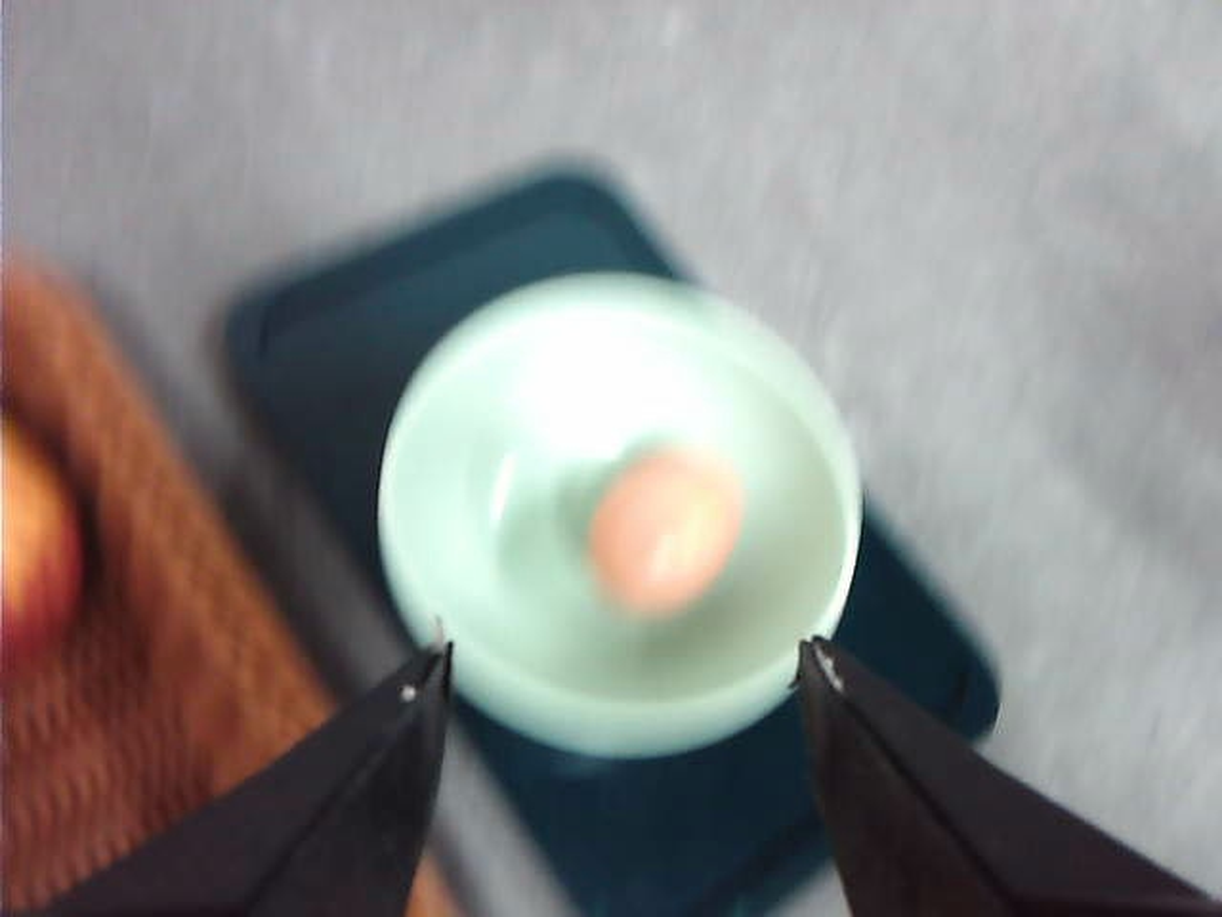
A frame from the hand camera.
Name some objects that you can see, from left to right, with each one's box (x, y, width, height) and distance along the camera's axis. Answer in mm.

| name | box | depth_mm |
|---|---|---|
| brown woven basket | [0, 256, 332, 653] | 242 |
| red yellow apple | [0, 409, 82, 263] | 218 |
| dark teal tray | [227, 172, 772, 745] | 308 |
| light green bowl | [378, 275, 483, 482] | 286 |
| orange egg | [588, 449, 155, 168] | 304 |

